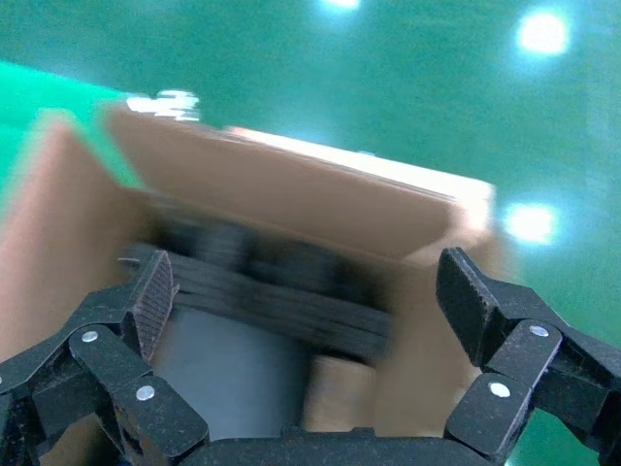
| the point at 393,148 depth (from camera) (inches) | 17.0 |
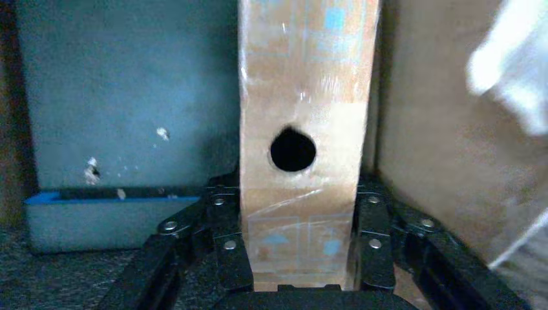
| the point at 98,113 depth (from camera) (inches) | 8.0 |
